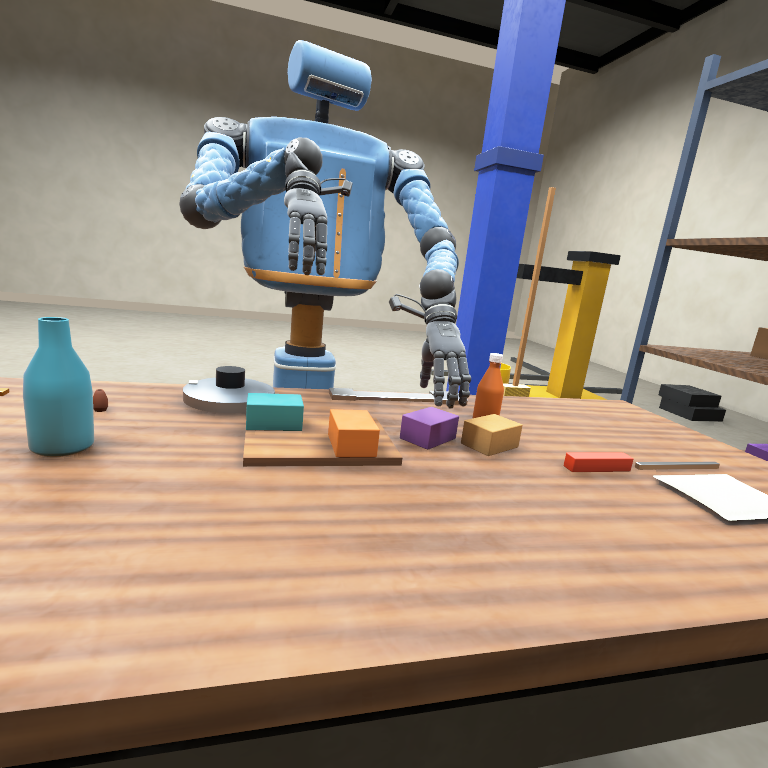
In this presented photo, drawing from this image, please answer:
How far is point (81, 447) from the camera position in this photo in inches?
27.68

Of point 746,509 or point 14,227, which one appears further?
point 14,227

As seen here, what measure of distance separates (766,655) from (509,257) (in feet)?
7.307

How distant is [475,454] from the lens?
2.886 ft

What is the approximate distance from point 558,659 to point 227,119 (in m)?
1.365

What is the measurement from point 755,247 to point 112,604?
2.939m

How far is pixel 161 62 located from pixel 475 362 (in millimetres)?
7546

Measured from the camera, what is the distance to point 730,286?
500.7cm

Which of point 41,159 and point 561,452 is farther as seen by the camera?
point 41,159

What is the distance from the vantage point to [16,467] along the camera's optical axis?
64.8cm

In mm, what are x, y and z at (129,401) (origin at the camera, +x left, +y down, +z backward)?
(521, 36, -951)

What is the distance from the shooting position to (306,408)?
1.031 metres

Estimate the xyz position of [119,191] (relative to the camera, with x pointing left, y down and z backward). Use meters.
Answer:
(4.185, -3.046, -7.355)

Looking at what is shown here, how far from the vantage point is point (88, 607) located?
42.3 centimetres

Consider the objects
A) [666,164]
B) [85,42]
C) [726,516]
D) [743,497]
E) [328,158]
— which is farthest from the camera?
[85,42]

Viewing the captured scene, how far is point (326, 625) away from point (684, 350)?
304.4cm

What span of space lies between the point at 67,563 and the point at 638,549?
679mm

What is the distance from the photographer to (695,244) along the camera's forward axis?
2.501 m

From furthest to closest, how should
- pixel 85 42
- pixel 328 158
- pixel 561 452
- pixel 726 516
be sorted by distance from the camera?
pixel 85 42, pixel 328 158, pixel 561 452, pixel 726 516

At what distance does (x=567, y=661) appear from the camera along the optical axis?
0.453 meters

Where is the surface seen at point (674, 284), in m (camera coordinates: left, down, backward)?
(-3.554, -1.217, -5.687)

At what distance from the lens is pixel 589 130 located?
23.954 ft

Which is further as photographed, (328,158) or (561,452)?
(328,158)
